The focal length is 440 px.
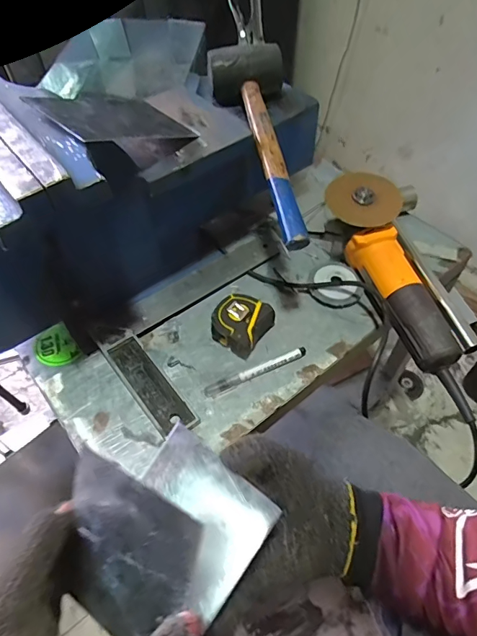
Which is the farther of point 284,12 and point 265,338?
point 284,12

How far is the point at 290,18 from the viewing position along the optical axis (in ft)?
4.464

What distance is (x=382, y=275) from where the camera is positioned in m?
0.572

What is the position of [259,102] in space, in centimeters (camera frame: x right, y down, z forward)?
(2.6, -27.6, 56.7)

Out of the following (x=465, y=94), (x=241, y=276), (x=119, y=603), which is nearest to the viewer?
(x=119, y=603)

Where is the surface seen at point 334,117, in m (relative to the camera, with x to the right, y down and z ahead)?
(0.314, -0.655, 1.448)

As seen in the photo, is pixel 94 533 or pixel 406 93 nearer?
pixel 94 533

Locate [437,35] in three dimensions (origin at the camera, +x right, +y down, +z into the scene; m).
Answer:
(0.490, -0.696, 1.094)

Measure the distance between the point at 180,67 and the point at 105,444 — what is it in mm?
736

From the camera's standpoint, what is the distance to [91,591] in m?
0.283

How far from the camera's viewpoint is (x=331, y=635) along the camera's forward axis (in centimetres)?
82.9

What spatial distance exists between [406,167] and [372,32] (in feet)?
1.299

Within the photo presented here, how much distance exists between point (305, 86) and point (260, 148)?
1134mm

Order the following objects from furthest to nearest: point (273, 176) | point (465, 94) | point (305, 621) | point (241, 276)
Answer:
point (465, 94) → point (305, 621) → point (241, 276) → point (273, 176)

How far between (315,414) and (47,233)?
2.155 ft

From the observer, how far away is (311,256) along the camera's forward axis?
26.53 inches

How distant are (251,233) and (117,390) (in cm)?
31.7

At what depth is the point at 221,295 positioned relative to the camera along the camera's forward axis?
2.036 feet

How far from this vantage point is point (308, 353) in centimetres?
56.4

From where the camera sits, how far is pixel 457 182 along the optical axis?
131.0cm

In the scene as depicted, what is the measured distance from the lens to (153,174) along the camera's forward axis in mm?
488

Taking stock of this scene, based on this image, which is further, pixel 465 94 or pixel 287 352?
pixel 465 94

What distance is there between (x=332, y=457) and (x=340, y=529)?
100 mm
